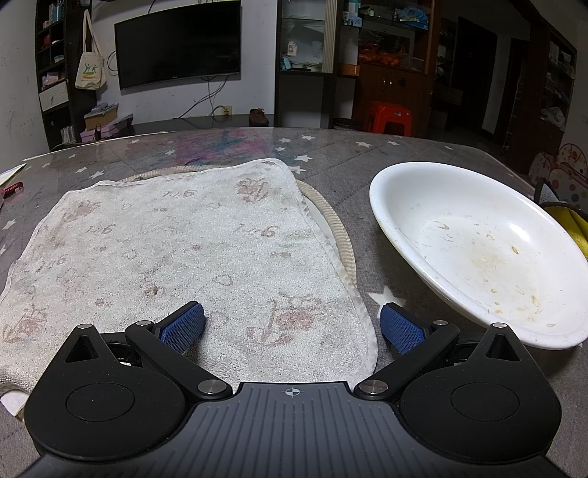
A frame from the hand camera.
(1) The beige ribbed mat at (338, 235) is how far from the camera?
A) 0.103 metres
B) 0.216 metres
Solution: B
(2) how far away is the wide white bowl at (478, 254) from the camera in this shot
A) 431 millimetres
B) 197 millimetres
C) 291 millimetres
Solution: B
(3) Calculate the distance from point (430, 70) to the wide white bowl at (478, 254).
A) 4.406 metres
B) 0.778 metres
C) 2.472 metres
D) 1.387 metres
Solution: C
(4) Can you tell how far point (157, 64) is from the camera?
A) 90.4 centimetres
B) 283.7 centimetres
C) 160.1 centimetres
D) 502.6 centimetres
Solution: C
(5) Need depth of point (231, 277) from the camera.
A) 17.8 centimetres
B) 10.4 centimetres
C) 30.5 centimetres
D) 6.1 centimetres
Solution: A
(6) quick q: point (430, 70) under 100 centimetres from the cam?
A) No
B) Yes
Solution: A
